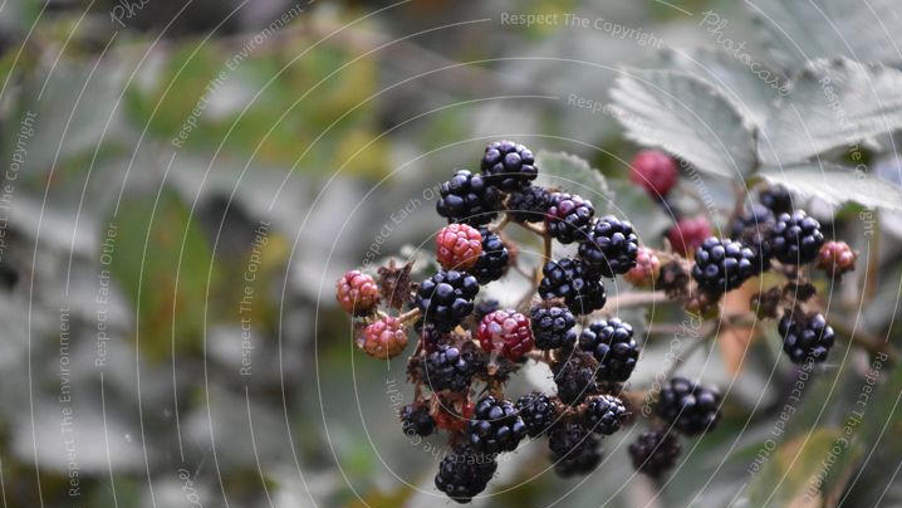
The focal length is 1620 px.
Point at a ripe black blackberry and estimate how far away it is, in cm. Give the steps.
Location: (687, 406)
Opposite edges: (660, 394), (717, 419)
Size in the image = √((717 - 660)² + (419 - 394)²) = 62 px
Real size ≈ 1.8 cm
Depth = focal length × real size / size in the image = 1620 × 1.8 / 62 = 47.0 cm
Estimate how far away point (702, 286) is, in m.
0.427
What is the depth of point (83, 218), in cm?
59.0
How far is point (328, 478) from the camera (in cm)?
59.2
